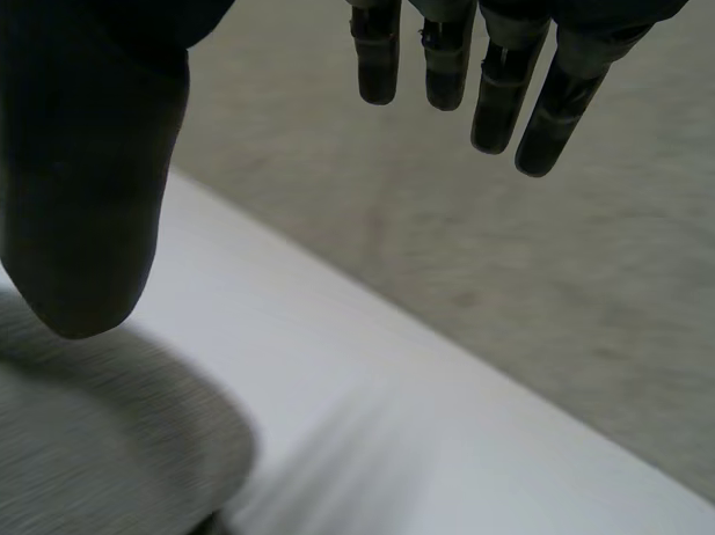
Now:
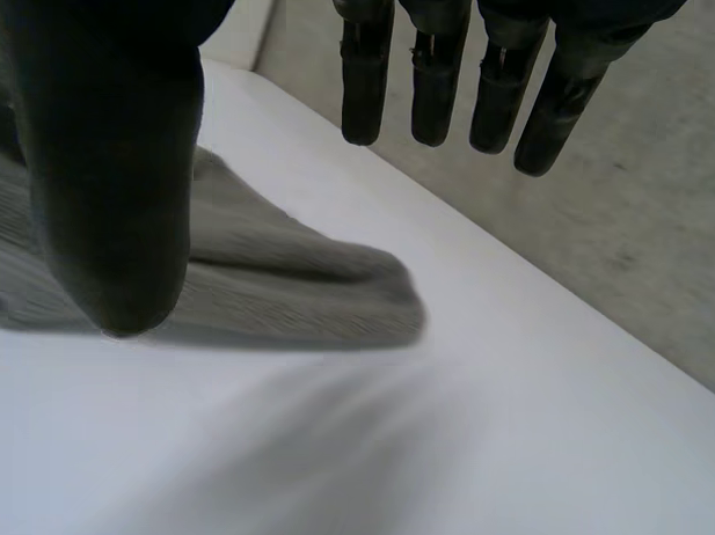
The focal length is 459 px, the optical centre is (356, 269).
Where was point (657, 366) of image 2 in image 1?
[500, 384]
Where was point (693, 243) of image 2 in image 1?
[514, 280]
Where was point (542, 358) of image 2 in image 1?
[403, 403]
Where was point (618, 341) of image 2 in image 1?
[468, 368]
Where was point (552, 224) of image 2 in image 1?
[406, 270]
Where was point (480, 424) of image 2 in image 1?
[349, 483]
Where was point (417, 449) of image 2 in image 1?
[294, 525]
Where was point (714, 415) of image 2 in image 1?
[542, 419]
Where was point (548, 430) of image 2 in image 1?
[408, 472]
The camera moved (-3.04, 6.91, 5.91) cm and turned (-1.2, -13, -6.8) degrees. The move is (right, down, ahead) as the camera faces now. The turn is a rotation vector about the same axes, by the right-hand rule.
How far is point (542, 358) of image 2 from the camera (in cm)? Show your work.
In image 1: (403, 403)
Lens distortion: small
Without the rotation = (403, 403) rotated by (1.2, 13, 6.8) degrees = (495, 410)
Parallax in y = 410 − 358 = 52 px
Pixels from centre = 410 − 269 = 141 px
Depth = (focal length × move down − pixels from centre × move ahead) ÷ parallax = (459 × 6.91 − 141 × 5.91) ÷ 52 = (3171.69 − 833.31) ÷ 52 = 2338.38 ÷ 52 = 45.0 cm
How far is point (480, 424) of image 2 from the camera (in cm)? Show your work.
In image 1: (349, 483)
Lens distortion: small
Without the rotation = (349, 483) rotated by (1.2, 13, 6.8) degrees = (429, 479)
Parallax in y = 479 − 424 = 55 px
Pixels from centre = 479 − 269 = 210 px
Depth = (focal length × move down − pixels from centre × move ahead) ÷ parallax = (459 × 6.91 − 210 × 5.91) ÷ 55 = (3171.69 − 1241.1) ÷ 55 = 1930.59 ÷ 55 = 35.1 cm
